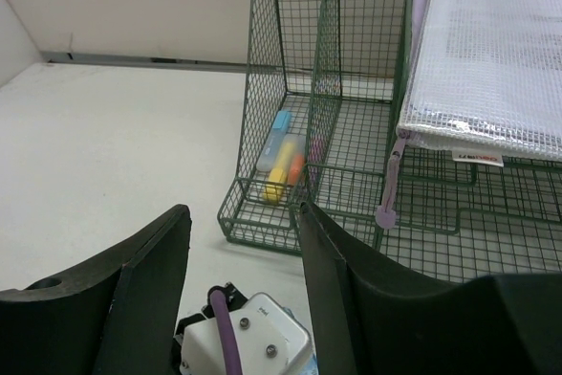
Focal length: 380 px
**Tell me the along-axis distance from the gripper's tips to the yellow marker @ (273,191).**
195 mm

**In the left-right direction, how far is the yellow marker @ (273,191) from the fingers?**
right: 26 mm

